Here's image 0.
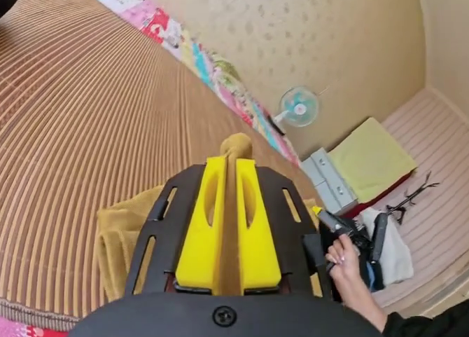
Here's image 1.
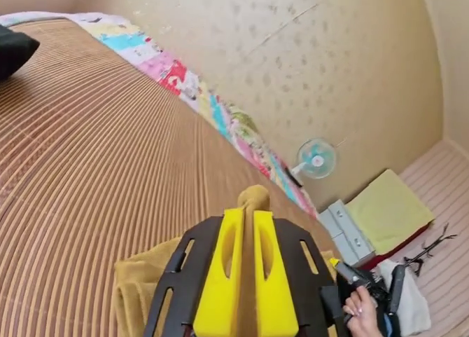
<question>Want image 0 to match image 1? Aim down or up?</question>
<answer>Up</answer>
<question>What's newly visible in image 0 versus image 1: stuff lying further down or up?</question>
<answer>Down</answer>
